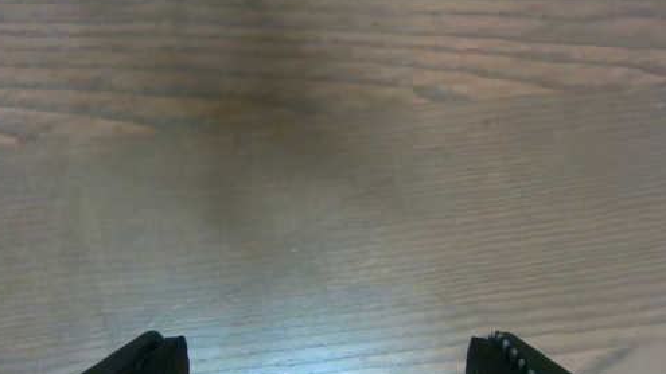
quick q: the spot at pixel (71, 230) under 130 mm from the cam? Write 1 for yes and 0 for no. 0
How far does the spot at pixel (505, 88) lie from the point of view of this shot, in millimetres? Approx. 304 mm.
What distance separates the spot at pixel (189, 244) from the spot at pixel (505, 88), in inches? Approx. 9.2 in.
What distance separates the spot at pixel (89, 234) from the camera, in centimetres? Approx. 24.6 cm.
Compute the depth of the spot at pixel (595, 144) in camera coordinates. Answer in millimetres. Approx. 308 mm.
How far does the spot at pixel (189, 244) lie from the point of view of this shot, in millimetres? Approx. 254 mm.
